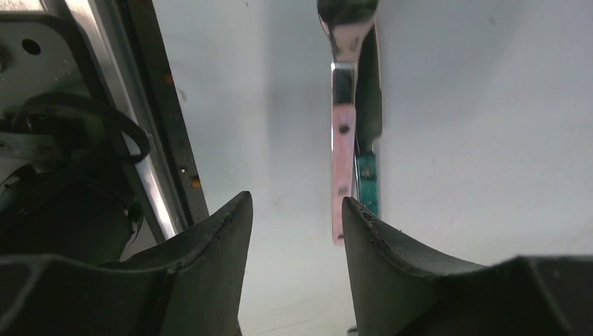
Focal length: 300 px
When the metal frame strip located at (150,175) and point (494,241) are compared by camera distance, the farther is point (494,241).
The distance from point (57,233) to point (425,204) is 0.21 meters.
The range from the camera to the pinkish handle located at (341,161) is 0.17 meters.
